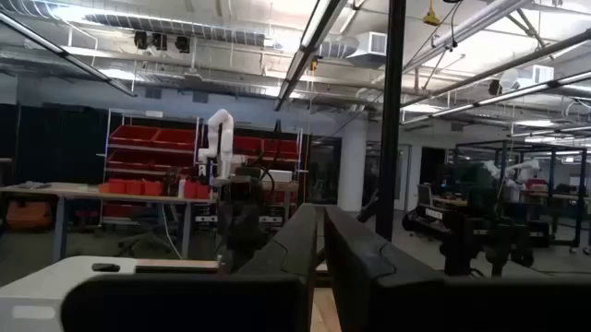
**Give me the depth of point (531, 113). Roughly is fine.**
4.6 meters

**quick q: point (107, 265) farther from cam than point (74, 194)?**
no

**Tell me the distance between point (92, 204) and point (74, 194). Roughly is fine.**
1.1 meters

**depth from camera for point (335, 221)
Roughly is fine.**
0.1 meters

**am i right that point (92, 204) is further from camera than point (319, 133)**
no

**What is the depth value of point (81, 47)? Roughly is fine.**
3.8 meters

